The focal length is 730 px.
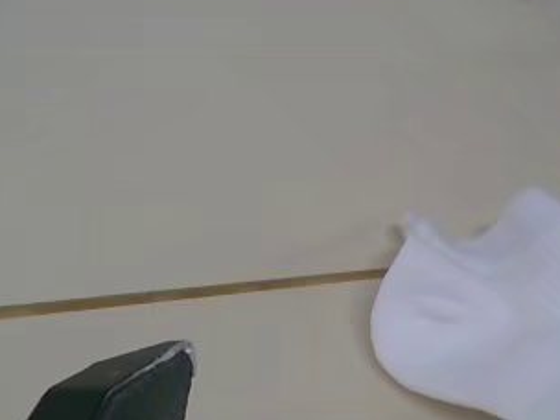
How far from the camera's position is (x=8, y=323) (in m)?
0.18

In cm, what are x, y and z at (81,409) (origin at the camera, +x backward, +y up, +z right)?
(-7.3, -2.0, -1.9)

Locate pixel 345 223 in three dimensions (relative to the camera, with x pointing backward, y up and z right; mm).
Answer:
(-245, -5, 22)

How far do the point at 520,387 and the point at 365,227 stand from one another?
77 mm

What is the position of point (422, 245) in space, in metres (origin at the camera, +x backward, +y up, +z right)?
(-0.227, -0.011, 0.045)

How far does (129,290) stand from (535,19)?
1.205ft

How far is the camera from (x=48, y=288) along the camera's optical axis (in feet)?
0.64

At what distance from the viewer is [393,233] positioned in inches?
9.74

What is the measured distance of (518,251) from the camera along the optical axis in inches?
9.34

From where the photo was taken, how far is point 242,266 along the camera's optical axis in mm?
216

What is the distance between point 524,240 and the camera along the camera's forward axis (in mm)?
240

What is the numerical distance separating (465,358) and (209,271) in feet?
0.25

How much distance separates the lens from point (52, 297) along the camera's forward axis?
7.53 inches

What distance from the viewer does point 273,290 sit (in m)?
0.21

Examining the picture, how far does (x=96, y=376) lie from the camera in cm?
8.4
